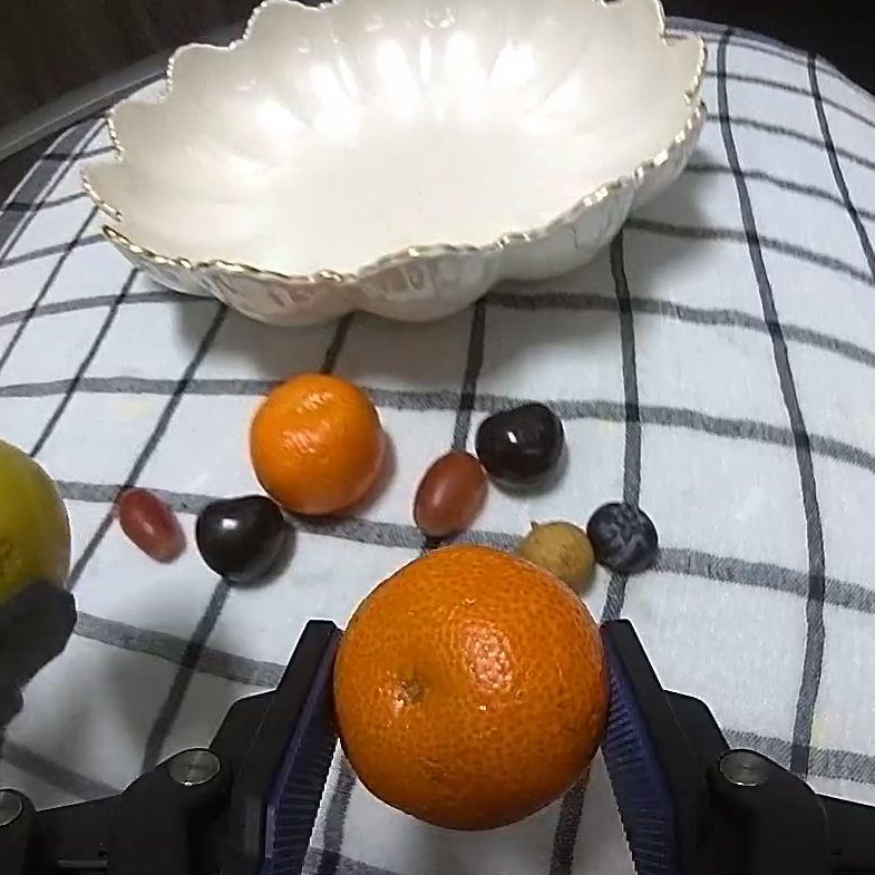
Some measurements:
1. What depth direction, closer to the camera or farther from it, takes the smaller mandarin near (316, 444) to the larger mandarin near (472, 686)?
closer
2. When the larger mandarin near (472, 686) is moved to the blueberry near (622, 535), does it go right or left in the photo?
right
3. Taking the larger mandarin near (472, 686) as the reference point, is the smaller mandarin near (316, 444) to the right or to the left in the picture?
left
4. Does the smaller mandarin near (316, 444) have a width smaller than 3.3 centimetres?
no
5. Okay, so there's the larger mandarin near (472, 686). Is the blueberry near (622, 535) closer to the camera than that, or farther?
farther
